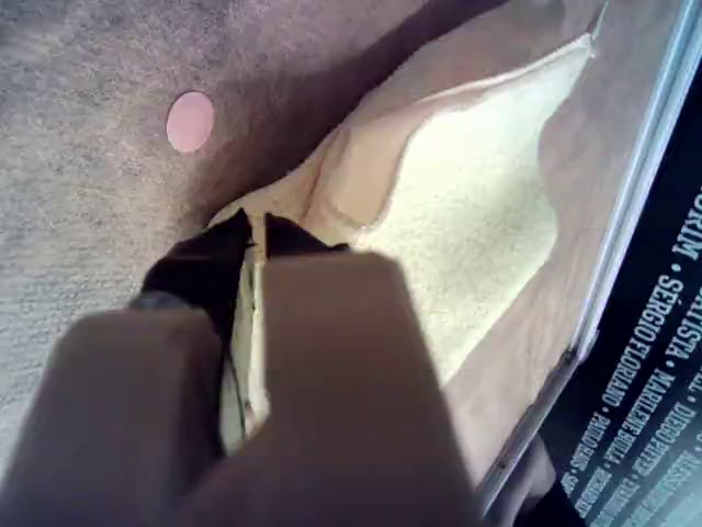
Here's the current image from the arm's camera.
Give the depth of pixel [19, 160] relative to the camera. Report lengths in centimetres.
Its depth is about 8.8 centimetres.
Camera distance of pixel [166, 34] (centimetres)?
About 9.8 centimetres.
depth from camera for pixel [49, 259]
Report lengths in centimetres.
10.0 centimetres or so.
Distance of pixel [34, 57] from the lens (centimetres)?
8.3 centimetres, roughly.
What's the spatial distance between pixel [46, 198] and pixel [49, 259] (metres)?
0.012 metres
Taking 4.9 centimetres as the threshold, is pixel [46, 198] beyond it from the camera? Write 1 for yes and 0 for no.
1
